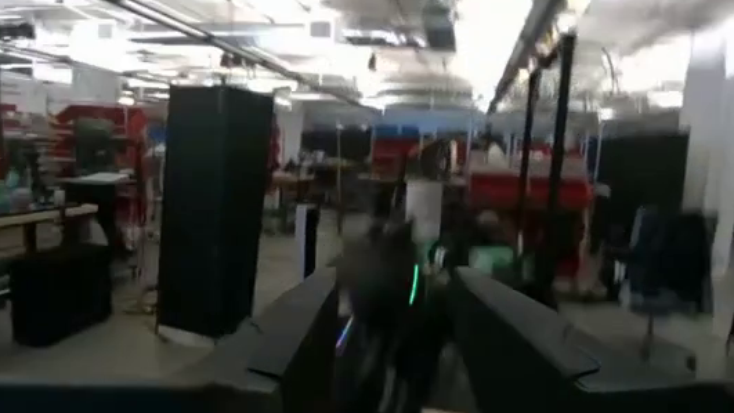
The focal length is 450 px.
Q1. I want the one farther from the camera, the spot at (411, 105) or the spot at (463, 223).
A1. the spot at (411, 105)

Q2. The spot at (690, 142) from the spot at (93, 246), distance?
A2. 524 cm

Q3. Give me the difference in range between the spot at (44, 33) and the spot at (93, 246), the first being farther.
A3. 162 cm

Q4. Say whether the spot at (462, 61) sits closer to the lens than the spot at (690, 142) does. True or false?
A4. false

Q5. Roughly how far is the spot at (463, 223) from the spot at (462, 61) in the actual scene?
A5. 407 cm

